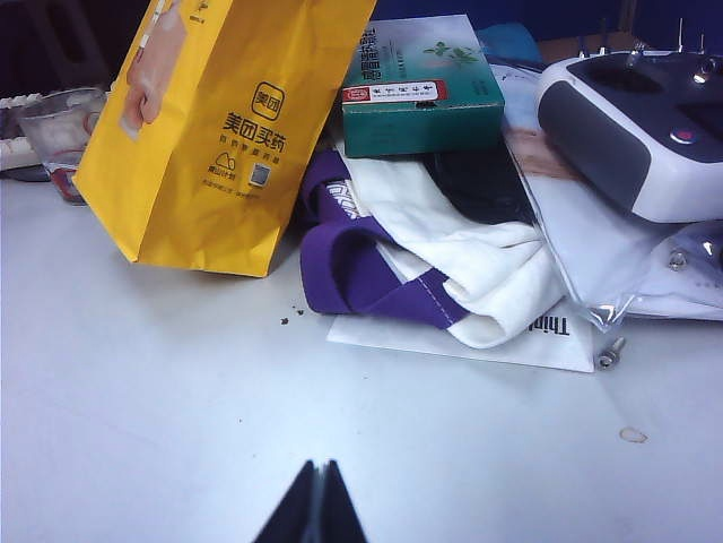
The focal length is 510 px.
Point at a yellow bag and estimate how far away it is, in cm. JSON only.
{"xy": [199, 149], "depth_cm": 30.0}
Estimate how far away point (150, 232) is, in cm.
30.4
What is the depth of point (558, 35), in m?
0.655
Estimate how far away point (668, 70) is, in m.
0.326
